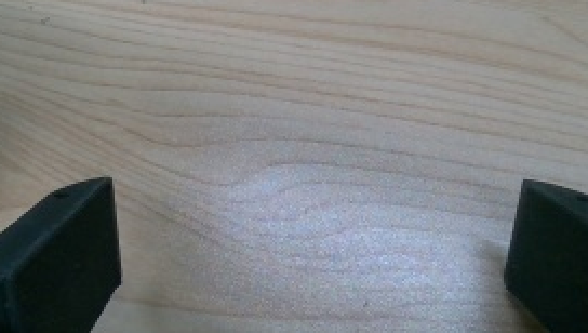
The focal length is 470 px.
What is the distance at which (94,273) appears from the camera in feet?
0.193

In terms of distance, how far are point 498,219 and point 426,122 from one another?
0.072 feet

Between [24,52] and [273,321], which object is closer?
[273,321]

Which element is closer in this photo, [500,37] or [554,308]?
[554,308]

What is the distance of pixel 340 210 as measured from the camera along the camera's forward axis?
0.270 ft

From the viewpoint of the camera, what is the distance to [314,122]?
0.300ft

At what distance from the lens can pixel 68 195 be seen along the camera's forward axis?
5.9cm

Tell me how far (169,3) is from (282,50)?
1.25 inches

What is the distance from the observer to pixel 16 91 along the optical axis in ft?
0.324

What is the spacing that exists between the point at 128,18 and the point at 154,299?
0.067 m

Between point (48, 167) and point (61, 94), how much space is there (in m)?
0.018

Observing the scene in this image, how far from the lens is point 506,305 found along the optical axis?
0.241ft

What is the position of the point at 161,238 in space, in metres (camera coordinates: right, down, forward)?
(-0.023, 0.013, 0.081)

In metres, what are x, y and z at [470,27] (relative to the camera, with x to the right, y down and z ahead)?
(0.037, -0.030, 0.102)

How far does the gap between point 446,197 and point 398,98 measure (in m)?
0.022

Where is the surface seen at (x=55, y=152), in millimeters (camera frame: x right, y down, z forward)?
(-47, -3, 91)

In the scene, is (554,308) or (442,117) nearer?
(554,308)

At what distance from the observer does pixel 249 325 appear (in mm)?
73

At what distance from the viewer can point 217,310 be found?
0.244 ft

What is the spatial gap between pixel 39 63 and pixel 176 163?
0.044 metres

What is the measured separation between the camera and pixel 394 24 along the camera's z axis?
103 mm
